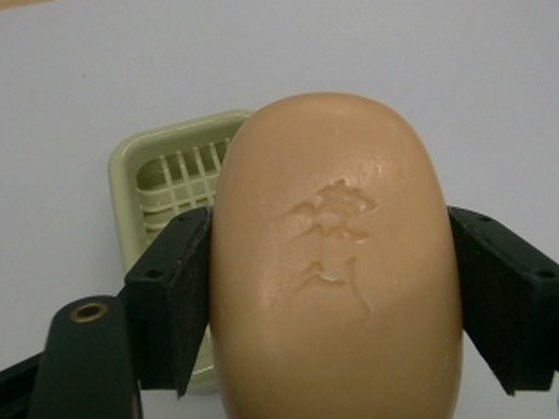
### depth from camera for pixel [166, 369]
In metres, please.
0.070 m.

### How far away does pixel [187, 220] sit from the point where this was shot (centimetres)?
Somewhere near 9.1 cm.

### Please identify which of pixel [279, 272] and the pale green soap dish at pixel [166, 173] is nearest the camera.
Pixel [279, 272] is nearer the lens.

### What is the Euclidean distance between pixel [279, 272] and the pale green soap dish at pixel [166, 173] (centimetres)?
Looks like 14.2 cm.

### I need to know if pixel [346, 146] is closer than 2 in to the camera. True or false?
False

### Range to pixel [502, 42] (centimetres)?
28.3 cm from the camera.

